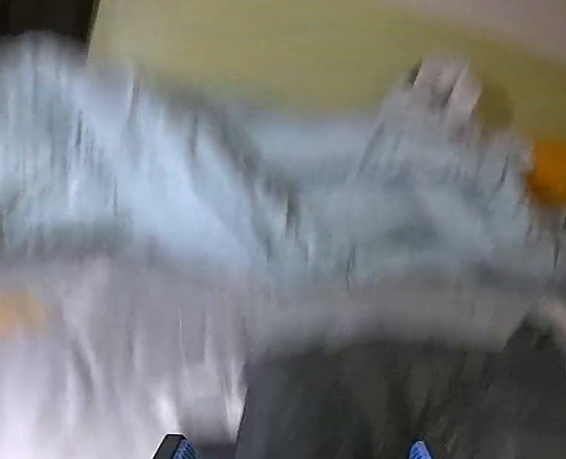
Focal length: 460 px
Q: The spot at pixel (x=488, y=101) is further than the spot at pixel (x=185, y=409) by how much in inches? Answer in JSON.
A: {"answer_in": 29.4}
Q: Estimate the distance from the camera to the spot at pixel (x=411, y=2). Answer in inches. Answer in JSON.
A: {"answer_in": 40.7}
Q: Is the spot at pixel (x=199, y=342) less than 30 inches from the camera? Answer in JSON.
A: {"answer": true}
